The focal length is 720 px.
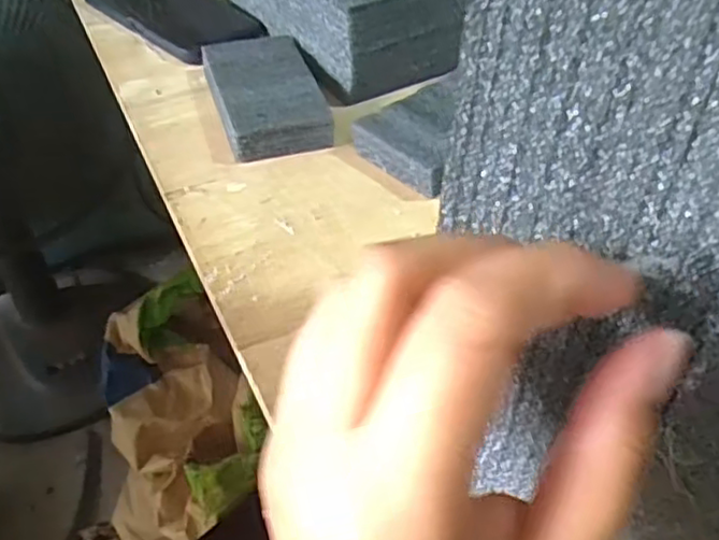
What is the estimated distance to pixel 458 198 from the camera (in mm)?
210

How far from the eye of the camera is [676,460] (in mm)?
223

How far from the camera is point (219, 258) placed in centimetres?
43.7

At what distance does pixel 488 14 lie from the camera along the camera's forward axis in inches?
6.76

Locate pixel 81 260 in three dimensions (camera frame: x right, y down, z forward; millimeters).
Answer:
(-585, -19, 1507)

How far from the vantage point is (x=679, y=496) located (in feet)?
0.76

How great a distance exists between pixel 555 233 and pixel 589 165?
2.5cm

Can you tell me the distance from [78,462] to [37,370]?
181 mm

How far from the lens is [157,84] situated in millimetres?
576

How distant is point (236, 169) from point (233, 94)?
0.06 m

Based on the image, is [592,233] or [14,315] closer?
[592,233]

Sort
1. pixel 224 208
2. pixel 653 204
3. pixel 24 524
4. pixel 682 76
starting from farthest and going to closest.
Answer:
1. pixel 24 524
2. pixel 224 208
3. pixel 653 204
4. pixel 682 76

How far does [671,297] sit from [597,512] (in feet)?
0.22

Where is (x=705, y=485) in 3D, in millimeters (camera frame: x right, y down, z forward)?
(108, 67, 224)

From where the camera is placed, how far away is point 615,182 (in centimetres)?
18.1

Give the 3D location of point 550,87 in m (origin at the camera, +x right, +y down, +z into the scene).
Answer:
(0.047, -0.044, 0.175)

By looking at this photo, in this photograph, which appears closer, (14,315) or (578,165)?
(578,165)

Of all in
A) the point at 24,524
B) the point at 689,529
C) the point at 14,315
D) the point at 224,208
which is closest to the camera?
the point at 689,529

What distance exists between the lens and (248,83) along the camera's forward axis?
535 millimetres

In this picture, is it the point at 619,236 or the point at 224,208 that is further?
the point at 224,208

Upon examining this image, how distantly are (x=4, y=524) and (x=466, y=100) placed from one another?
126.1 centimetres

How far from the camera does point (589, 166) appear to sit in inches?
7.17

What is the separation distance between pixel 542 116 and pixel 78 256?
1.46 m
